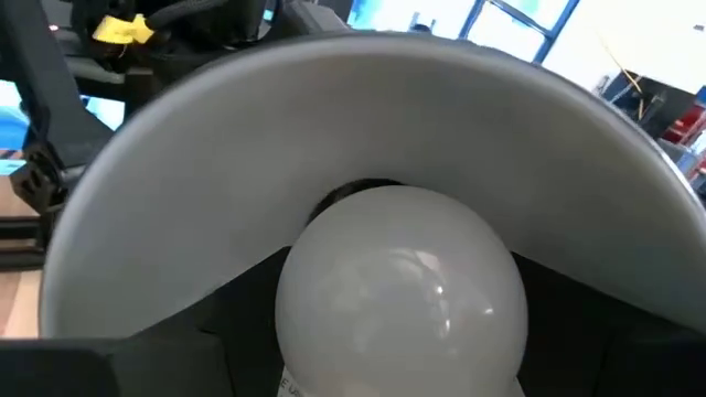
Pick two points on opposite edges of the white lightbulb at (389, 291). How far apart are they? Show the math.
Physical size ≈ 5.3 cm
Edges: (277, 291), (524, 291)
Apparent size = 524 − 277 = 247 px
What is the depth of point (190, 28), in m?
0.222
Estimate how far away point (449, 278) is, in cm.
6.9
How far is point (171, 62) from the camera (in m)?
0.218
